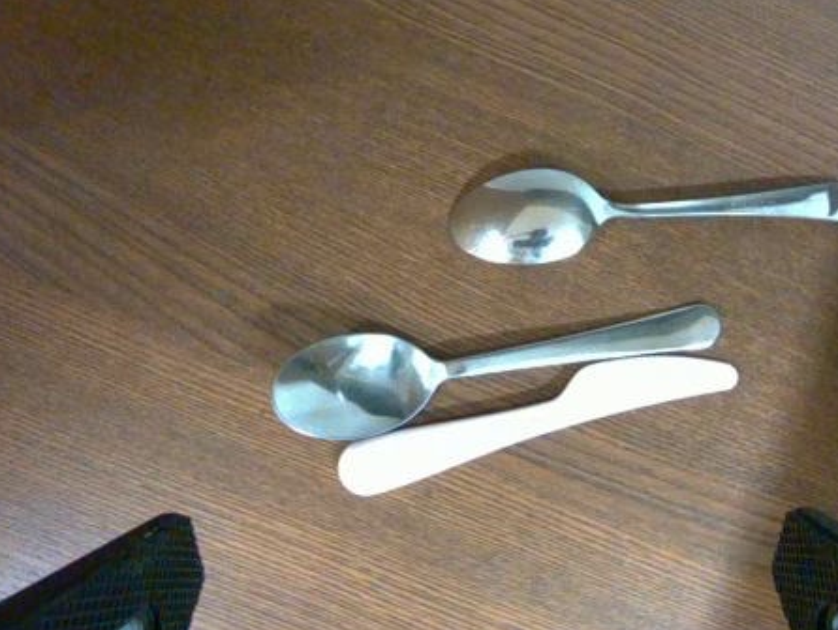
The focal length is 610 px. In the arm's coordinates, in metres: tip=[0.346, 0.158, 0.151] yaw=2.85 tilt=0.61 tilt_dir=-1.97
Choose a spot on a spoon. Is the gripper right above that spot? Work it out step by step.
Spoon: at (525, 220)
Going straight down, the gripper lands at: (458, 468)
Error right in the image: about 0.026 m
Error up in the image: about 0.106 m
Image right, in the arm's axes = (cos(yaw), sin(yaw)) = (cos(2.85), sin(2.85)) = (-0.958, 0.287)
Image up, in the arm's axes = (-sin(yaw), cos(yaw)) = (-0.287, -0.958)
Move = error right * image right + error up * image up = 0.026 * (-0.958, 0.287) + 0.106 * (-0.287, -0.958) = (-0.055, -0.094) m
Goal = tip + move = (0.346, 0.158) + (-0.055, -0.094) = (0.291, 0.064) m
Length of the move = sqrt((-0.055)^2 + (-0.094)^2) = 0.109 m
Lined up (within 0.02 m)? 0.109 >= 0.02, so no
